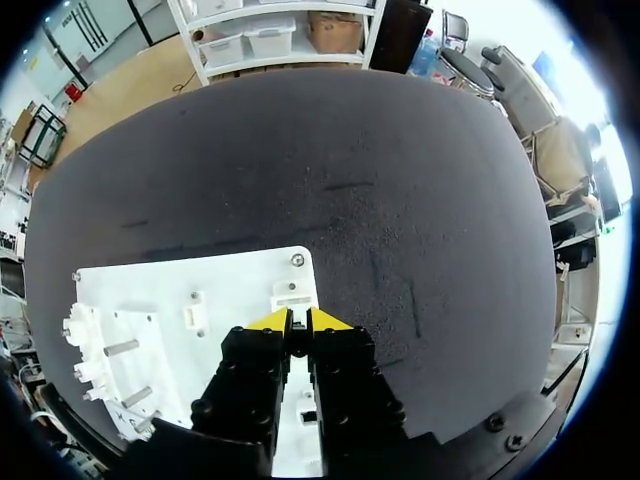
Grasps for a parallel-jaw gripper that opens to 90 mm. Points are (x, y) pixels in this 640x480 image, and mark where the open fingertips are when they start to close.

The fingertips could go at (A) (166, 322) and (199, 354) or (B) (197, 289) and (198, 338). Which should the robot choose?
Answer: B

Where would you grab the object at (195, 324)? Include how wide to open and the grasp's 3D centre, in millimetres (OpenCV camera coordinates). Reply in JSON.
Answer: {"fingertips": [[179, 309], [216, 312]], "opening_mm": 34, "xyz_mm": [-86, 60, 139]}

